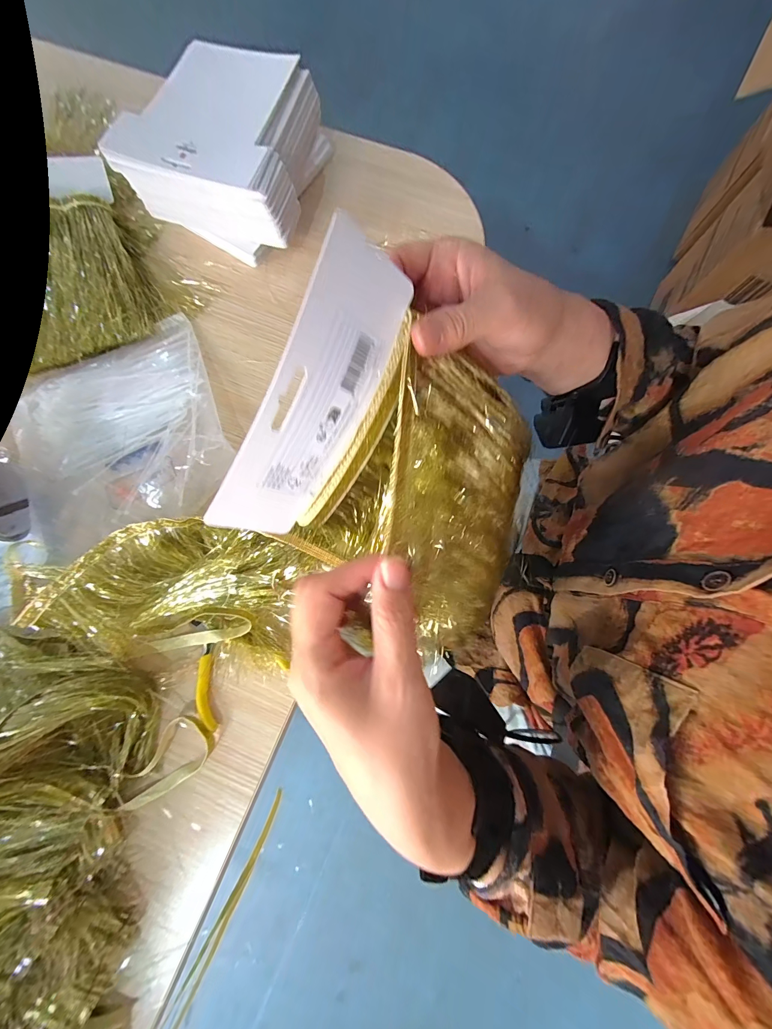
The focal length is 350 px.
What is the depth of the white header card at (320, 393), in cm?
18.6
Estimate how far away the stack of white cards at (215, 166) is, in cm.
39.7
